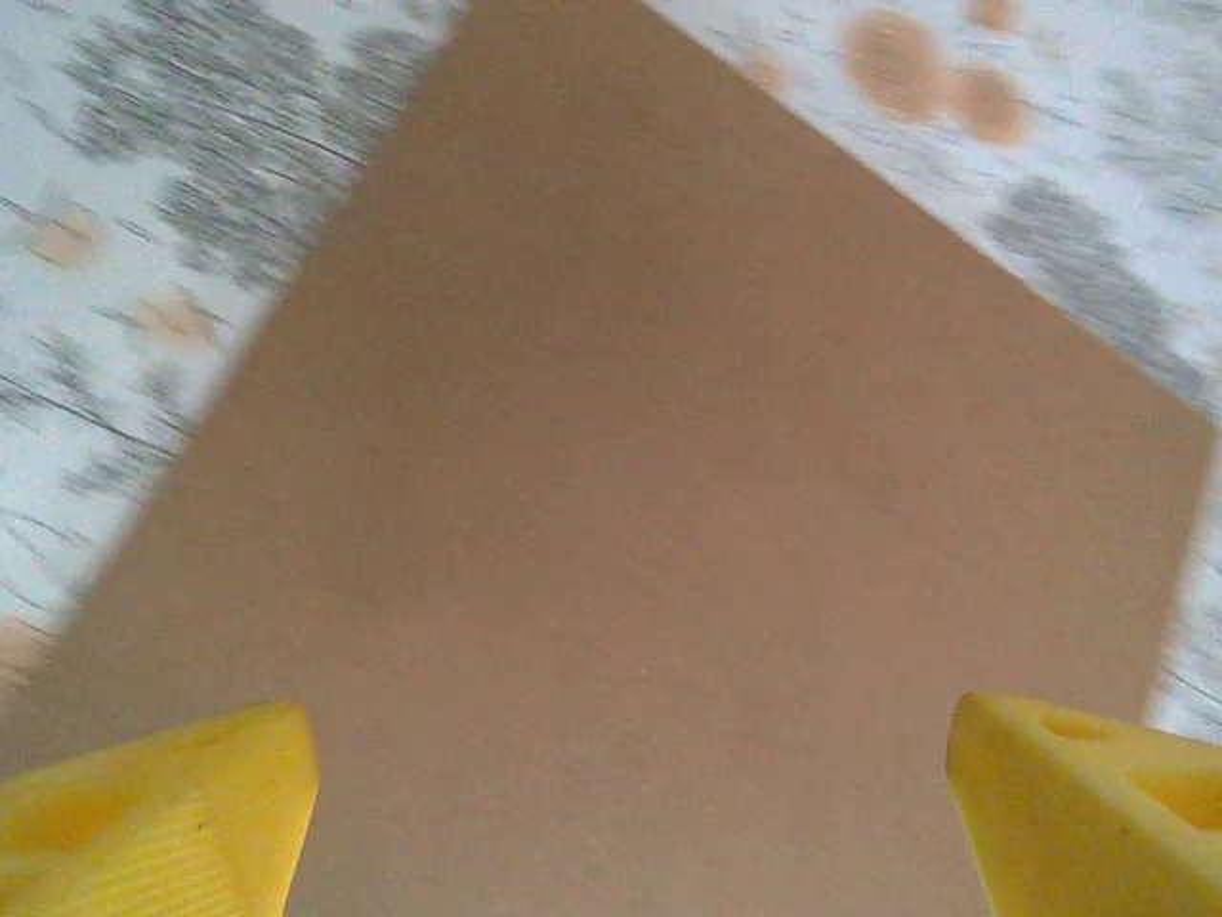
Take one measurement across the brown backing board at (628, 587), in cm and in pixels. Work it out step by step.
Real span: about 23.2 cm
Endpoints: (260, 347), (949, 797)
Span in the image = sqrt((949 - 260)^2 + (797 - 347)^2) = 823 px
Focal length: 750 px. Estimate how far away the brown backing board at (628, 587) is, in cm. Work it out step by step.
Distance = focal length * real span / span in the image = 750 * 23.2 / 823 = 21.1 cm
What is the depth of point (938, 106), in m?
0.254
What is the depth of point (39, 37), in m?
0.169
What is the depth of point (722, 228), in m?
0.221
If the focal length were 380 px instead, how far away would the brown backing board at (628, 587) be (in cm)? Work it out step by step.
Distance = focal length * real span / span in the image = 380 * 23.2 / 823 = 10.7 cm
